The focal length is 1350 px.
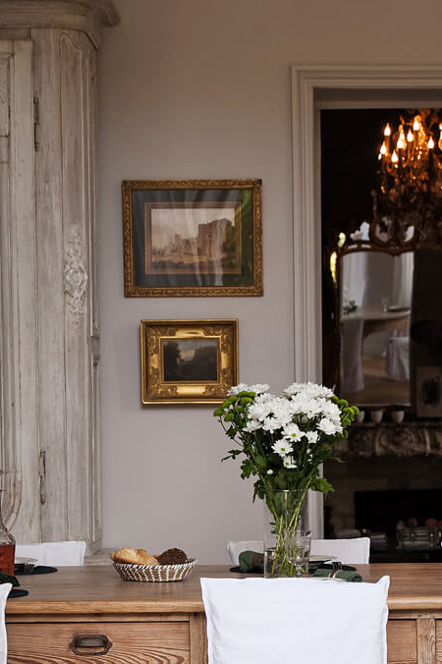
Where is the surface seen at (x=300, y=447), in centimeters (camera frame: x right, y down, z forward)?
(20, 30, 348)

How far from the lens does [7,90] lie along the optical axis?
518 centimetres

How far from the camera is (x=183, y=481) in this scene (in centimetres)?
551

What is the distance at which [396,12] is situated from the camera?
5.65 metres

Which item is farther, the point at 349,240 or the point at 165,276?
the point at 349,240

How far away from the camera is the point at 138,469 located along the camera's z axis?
217 inches

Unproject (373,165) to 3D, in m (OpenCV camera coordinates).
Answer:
(1.08, -1.16, 9.68)

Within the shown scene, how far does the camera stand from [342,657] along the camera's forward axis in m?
3.08

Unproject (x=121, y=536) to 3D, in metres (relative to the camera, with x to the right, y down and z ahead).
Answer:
(-0.41, 0.84, 5.51)

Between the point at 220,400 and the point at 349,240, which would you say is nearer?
the point at 220,400

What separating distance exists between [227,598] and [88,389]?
213 cm

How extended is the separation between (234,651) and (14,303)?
2312 millimetres

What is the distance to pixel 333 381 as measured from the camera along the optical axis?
31.3 feet

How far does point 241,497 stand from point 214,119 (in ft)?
5.05

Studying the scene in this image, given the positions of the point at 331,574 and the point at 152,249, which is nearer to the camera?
the point at 331,574

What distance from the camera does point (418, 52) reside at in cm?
561

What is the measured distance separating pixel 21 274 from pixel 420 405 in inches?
189

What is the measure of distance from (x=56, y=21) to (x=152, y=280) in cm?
104

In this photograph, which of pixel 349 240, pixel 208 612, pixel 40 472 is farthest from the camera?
pixel 349 240

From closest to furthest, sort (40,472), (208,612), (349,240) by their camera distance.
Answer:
(208,612), (40,472), (349,240)

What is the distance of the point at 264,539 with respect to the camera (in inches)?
195

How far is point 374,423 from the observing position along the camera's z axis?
8.92 metres

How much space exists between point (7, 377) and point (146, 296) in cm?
74
